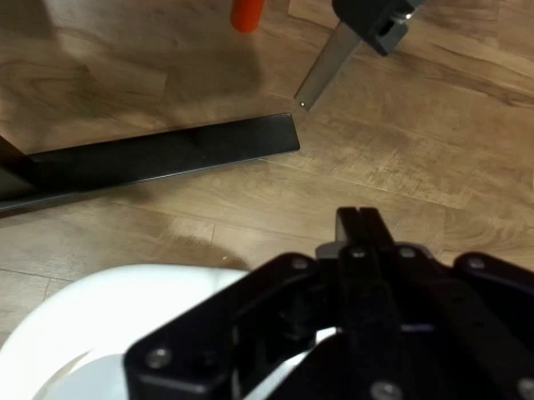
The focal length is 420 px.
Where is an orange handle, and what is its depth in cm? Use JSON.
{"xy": [247, 9], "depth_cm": 82.1}
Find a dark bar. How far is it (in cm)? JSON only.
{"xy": [168, 149], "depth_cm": 78.4}
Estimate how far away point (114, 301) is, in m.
0.23
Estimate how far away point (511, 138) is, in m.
1.01
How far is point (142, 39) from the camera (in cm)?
83.4
